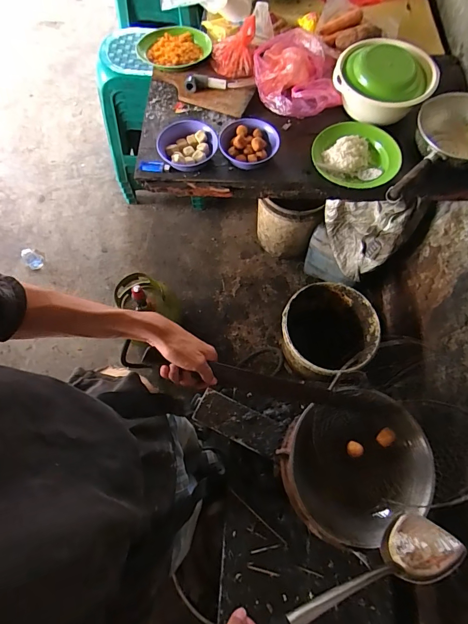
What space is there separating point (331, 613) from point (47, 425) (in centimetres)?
84.0

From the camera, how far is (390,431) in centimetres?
71.7

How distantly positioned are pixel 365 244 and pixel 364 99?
0.48 meters

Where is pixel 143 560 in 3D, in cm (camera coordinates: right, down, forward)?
(-10.2, 28.1, 40.5)

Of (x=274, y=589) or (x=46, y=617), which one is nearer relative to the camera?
(x=46, y=617)

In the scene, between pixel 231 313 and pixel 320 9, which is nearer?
pixel 320 9

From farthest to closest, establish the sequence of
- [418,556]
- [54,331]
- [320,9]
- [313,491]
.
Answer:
[320,9]
[313,491]
[418,556]
[54,331]

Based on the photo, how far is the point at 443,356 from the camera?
106.5 centimetres

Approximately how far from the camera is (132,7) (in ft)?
5.30

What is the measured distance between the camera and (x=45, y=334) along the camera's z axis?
1.491 feet

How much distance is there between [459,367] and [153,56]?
1.25 m

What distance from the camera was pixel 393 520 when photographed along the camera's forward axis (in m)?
0.64

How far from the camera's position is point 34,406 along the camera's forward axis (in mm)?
302

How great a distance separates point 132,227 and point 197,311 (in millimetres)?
536

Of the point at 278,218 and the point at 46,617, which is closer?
the point at 46,617

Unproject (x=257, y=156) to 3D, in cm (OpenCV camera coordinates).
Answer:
(6.0, -39.5, 90.7)

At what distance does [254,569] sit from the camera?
0.81 metres

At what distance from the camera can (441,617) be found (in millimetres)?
1020

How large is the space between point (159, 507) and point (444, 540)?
0.47 metres

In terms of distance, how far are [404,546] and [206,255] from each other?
134.9 cm

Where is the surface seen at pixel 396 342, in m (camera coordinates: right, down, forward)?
(0.670, 0.127, 1.472)

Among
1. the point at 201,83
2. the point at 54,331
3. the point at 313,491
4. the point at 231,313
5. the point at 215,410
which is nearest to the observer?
the point at 54,331

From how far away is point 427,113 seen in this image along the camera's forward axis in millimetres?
914
